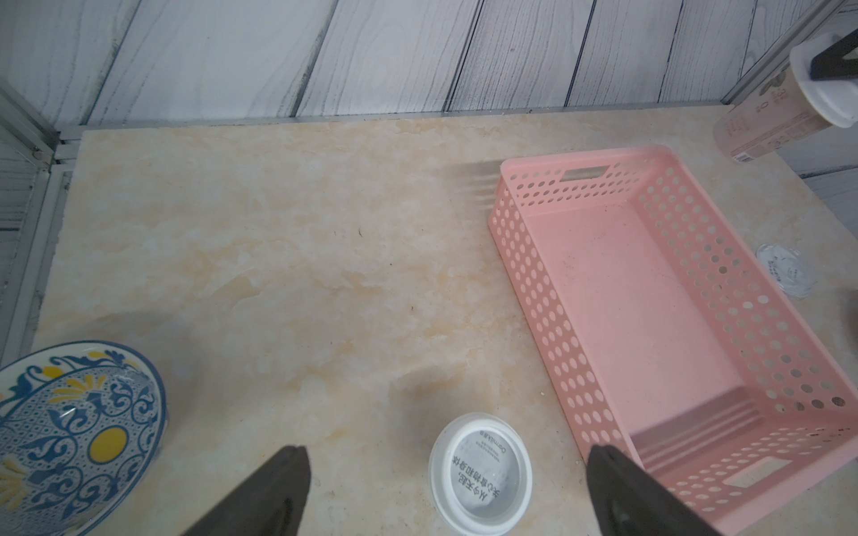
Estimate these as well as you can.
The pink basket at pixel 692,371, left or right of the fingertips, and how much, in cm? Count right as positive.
+28.8
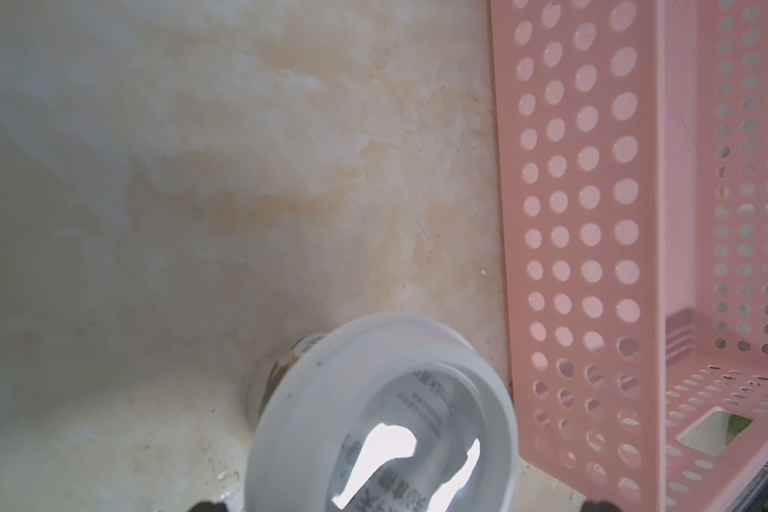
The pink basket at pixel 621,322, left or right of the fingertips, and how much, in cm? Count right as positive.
+9.3
